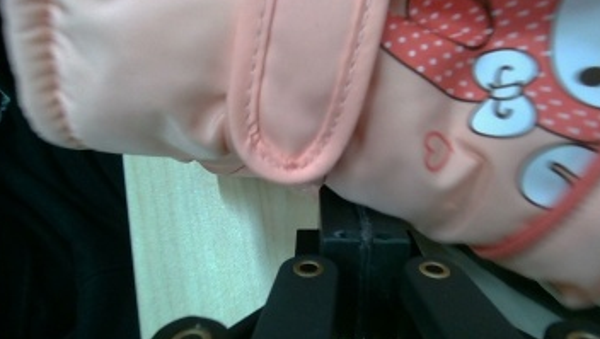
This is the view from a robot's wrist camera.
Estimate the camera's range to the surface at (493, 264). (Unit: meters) 0.096 m
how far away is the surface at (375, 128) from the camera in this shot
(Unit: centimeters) 8.6 cm
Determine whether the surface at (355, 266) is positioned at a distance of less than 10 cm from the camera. Yep
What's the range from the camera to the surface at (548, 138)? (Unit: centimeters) 7.9 cm
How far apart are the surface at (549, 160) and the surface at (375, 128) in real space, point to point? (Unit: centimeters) 3.9 cm
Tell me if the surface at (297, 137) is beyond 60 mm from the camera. Yep
